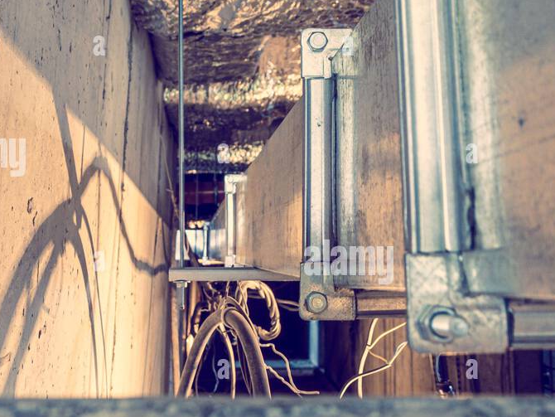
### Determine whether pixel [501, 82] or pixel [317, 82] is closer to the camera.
Pixel [501, 82].

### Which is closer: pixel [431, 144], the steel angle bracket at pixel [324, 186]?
Pixel [431, 144].

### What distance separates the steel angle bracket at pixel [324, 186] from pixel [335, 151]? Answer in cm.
~5.1 cm.

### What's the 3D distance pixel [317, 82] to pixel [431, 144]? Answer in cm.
~38.7 cm.

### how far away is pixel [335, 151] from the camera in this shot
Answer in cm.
~86.6 cm.

